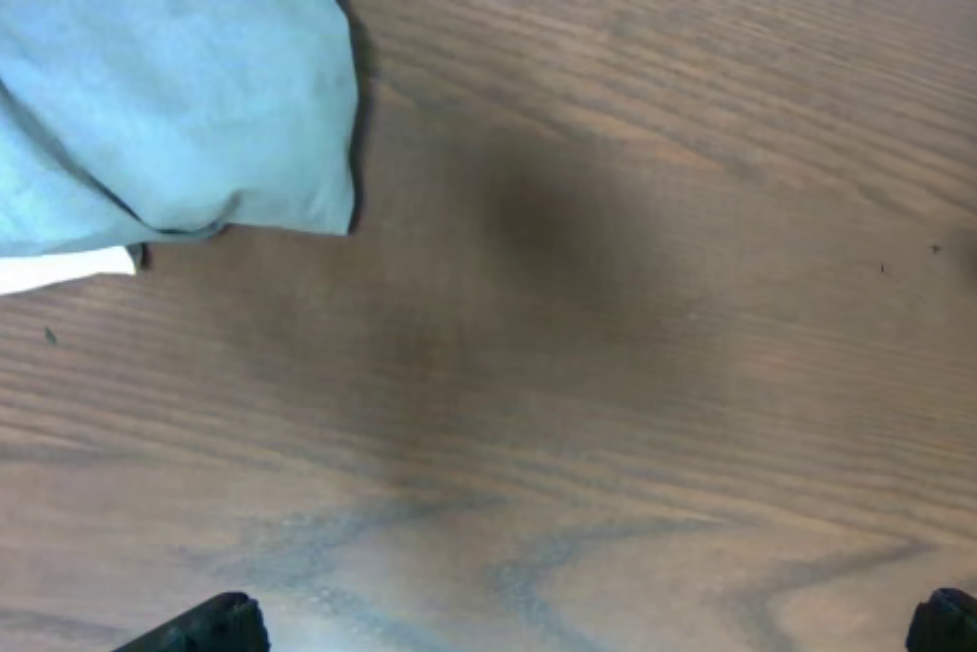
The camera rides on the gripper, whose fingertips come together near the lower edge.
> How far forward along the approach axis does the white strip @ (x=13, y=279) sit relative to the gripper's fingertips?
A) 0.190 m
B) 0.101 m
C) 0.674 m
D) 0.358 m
A)
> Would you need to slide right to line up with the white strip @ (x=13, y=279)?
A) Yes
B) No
B)
